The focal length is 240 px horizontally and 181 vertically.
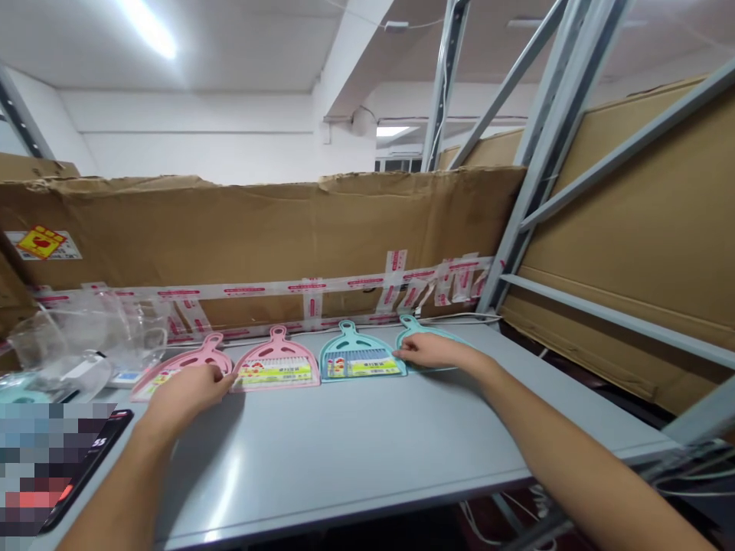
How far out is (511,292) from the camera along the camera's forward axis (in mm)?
721

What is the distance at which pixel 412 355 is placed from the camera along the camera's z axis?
47.7 centimetres

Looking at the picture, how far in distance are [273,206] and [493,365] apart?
1.622 feet

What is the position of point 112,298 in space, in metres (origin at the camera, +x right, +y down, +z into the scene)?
(-0.489, 0.060, 0.380)

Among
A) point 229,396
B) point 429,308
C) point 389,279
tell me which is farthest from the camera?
point 429,308

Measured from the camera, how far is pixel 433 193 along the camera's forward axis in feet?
1.685

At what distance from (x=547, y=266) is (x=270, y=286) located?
0.604 meters

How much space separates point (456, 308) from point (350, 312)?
0.308m

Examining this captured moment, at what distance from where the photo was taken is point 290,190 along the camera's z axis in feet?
1.333

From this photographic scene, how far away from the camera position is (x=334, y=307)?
587 mm

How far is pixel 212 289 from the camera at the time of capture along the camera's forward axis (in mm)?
455

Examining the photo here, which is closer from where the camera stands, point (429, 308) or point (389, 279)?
point (389, 279)

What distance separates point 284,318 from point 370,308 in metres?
0.223

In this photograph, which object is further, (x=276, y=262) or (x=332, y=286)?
(x=332, y=286)

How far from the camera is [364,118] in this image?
280.9 centimetres

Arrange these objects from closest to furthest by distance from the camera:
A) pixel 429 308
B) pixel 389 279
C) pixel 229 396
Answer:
pixel 229 396, pixel 389 279, pixel 429 308

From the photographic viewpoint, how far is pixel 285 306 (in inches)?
22.29

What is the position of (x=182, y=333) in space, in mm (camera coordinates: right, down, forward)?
(-441, 187, 505)

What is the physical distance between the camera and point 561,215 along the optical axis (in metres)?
0.582

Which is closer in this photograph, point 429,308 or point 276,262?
point 276,262

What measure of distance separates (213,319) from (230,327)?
0.050 metres

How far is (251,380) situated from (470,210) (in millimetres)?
642

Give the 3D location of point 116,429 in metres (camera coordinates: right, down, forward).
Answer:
(-0.381, 0.314, 0.299)
